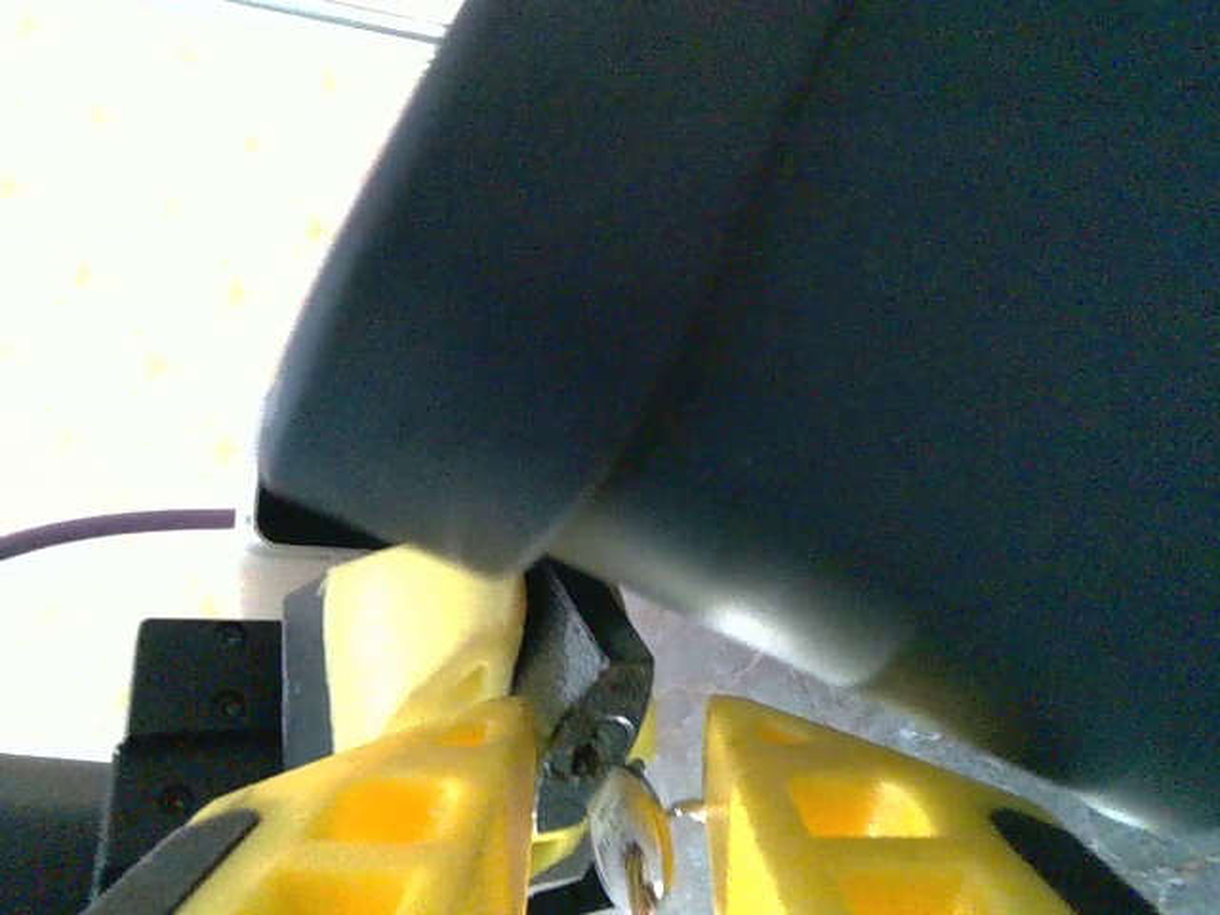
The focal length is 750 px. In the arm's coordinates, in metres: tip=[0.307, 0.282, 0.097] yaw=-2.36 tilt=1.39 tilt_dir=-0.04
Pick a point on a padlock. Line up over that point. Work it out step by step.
Padlock: pixel (630, 835)
Going straight down, the gripper lands at: (620, 731)
Gap right in the picture ≈ 0.000 m
Gap up in the picture ≈ -0.013 m
Picture right, in the arm's axes = (cos(yaw), sin(yaw)) = (cos(-2.36), sin(-2.36)) = (-0.710, -0.704)
Picture up, in the arm's axes = (-sin(yaw), cos(yaw)) = (0.704, -0.710)
Move = gap right × picture right + gap up × picture up = 0.000 × (-0.710, -0.704) + (-0.013) × (0.704, -0.710) = (-0.009, 0.009) m
Goal = tip + move = (0.307, 0.282) + (-0.009, 0.009) = (0.298, 0.291) m
Length of the move = √((-0.009)² + 0.009²) = 0.013 m
Lined up before moving (within 0.02 m)? 0.013 < 0.02, so yes
